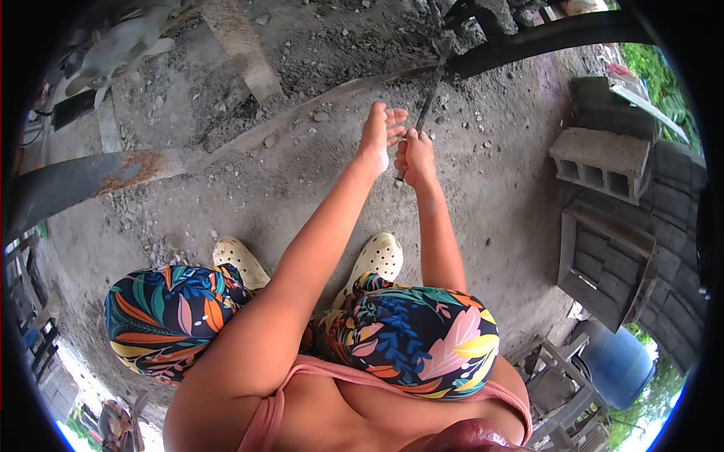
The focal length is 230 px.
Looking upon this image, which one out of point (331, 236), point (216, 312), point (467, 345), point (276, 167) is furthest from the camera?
point (276, 167)

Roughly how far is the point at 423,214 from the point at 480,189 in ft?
0.990

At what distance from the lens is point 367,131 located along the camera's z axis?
1.042ft

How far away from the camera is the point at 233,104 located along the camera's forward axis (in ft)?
1.377

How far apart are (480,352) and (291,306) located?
0.712 ft

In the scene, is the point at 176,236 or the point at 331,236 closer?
the point at 331,236

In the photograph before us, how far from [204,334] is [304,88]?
1.545ft

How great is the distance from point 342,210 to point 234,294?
193mm

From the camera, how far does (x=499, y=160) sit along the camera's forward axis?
0.565m

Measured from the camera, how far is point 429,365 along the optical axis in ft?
0.582

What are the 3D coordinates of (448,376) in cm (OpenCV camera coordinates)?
(7.7, 12.1, 16.7)

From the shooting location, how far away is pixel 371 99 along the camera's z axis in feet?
1.561

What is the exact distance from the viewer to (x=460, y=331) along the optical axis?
18.1 cm

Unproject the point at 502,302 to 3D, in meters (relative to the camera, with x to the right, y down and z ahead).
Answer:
(0.541, 0.241, 0.744)

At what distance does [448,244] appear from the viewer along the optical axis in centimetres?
38.4

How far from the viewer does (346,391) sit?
0.716 ft

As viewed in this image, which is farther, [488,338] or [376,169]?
[376,169]

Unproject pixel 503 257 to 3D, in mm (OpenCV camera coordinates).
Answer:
(483, 63, 676)

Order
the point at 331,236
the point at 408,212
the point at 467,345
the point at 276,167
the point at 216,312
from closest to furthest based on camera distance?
the point at 467,345
the point at 216,312
the point at 331,236
the point at 276,167
the point at 408,212

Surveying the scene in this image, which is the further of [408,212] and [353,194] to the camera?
[408,212]

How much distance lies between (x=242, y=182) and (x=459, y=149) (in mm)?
553

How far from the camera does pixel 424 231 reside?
1.319 feet

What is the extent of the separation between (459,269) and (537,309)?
0.888 m
